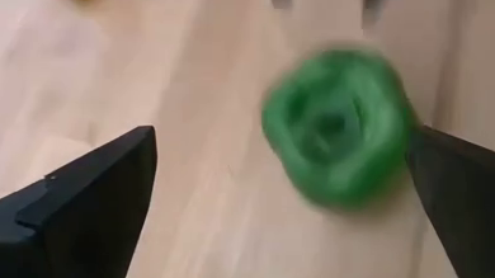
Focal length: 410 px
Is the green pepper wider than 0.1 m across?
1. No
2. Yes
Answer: 1.
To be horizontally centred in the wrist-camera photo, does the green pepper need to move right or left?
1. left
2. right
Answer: 1.
